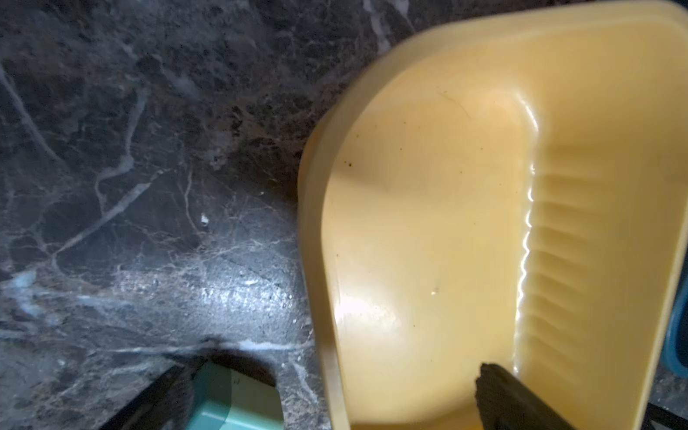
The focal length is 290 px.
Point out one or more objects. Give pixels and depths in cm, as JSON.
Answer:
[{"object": "teal-green plug", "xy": [231, 424], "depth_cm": 12.9}, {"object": "empty yellow box", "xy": [439, 230], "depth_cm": 16.8}]

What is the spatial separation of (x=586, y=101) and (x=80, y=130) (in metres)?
0.213

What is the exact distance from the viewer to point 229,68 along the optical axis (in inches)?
4.57

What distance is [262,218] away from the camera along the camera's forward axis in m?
0.136

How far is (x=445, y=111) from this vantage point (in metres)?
0.150

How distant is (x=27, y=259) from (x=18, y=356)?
4.2 centimetres

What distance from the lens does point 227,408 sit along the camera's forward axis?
0.129 m

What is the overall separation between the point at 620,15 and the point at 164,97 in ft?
0.501

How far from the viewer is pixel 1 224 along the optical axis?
10.4cm

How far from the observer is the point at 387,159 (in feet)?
0.482

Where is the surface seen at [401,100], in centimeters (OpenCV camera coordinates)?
(2.7, -5.1, 14.1)

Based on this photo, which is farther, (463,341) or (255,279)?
(463,341)

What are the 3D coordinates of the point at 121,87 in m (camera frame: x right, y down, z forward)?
(-0.084, -0.045, 0.106)

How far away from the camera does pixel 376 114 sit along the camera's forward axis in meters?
0.139

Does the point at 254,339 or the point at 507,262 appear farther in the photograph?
the point at 507,262

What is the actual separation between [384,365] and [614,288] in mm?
128

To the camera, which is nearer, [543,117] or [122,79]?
[122,79]

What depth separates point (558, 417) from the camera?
0.240 feet
